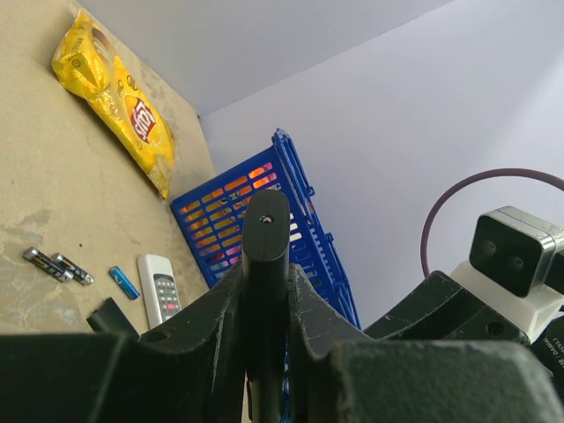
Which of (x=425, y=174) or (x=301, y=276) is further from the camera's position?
(x=425, y=174)

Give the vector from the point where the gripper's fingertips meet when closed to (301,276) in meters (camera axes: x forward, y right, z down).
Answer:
(-0.019, 0.014, -0.001)

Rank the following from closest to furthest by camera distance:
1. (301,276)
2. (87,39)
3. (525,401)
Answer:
(525,401), (301,276), (87,39)

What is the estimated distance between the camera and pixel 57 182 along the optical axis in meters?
0.34

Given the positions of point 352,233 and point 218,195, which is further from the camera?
point 352,233

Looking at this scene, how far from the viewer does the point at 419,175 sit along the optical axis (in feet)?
2.67

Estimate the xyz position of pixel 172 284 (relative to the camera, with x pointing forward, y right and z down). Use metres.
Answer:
(0.439, -0.148, 0.089)

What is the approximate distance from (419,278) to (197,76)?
688 mm

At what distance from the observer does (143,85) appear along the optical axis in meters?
0.63

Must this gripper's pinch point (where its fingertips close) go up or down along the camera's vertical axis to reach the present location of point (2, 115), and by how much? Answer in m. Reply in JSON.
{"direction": "up", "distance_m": 0.114}

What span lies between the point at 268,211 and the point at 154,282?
1.119ft

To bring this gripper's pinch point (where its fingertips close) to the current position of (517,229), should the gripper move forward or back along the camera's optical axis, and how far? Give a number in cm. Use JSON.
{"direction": "forward", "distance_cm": 4.4}

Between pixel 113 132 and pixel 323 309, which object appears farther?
pixel 113 132

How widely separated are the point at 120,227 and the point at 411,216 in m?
0.63

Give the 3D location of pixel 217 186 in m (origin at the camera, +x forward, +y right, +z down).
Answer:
(0.528, -0.108, -0.043)

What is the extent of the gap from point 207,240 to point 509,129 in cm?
72.1

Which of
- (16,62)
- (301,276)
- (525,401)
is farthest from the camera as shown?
(16,62)

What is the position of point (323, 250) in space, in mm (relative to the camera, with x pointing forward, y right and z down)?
(795, 84, 84)

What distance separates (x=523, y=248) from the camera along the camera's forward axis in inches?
7.51

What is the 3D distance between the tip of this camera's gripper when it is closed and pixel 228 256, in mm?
418

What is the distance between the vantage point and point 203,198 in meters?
0.54

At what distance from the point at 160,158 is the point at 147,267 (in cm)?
19.2

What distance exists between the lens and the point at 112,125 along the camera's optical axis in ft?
1.43

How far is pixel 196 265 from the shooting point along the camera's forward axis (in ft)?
1.85

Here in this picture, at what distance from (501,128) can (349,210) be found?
0.40 m

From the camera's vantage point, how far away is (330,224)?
843 mm

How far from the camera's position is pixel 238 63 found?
31.26 inches
